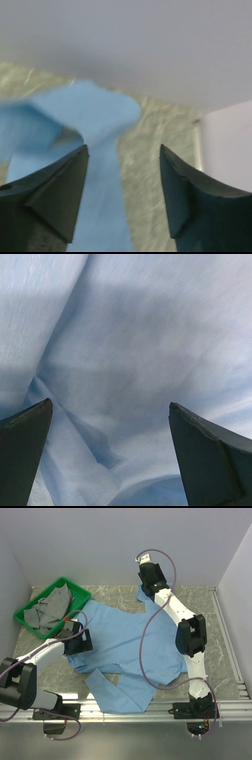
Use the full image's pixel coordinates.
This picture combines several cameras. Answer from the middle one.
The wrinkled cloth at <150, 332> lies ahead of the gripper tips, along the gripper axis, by 48 mm.
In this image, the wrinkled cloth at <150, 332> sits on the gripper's right.
